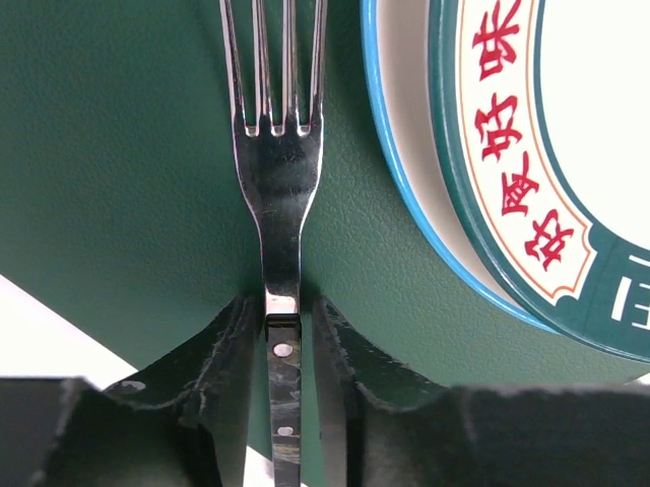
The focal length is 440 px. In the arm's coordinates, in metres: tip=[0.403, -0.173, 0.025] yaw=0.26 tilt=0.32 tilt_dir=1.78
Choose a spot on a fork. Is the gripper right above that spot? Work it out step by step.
Fork: pixel (276, 147)
Spot straight below the gripper: (283, 301)
Offset right in the image ≈ -0.002 m
Offset up in the image ≈ 0.055 m
Image right, in the arm's axes = (cos(yaw), sin(yaw)) = (cos(0.26), sin(0.26)) = (0.966, 0.257)
Image up, in the arm's axes = (-sin(yaw), cos(yaw)) = (-0.257, 0.966)
Move = offset right × image right + offset up × image up = -0.002 × (0.966, 0.257) + 0.055 × (-0.257, 0.966) = (-0.016, 0.053) m
Goal = tip + move = (0.403, -0.173) + (-0.016, 0.053) = (0.387, -0.120) m
Distance to move = √((-0.016)² + 0.053²) = 0.055 m
Lined up (within 0.02 m)? 0.055 ≥ 0.02, so no
